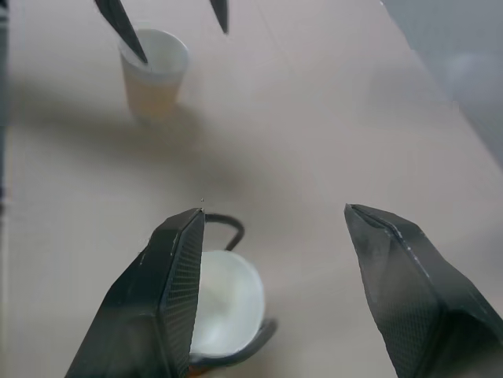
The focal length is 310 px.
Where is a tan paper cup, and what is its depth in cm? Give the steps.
Location: (161, 47)
Endpoints: (150, 29), (164, 118)
Size in pixels = √((164 − 150)² + (118 − 29)²) = 90 px
Real size ≈ 9.7 cm
Distance from the camera = focal length × real size ÷ size in pixels = 310 × 9.7 ÷ 90 = 33.4 cm
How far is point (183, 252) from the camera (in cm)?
7.3
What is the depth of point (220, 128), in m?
0.41
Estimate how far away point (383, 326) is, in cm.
7.7
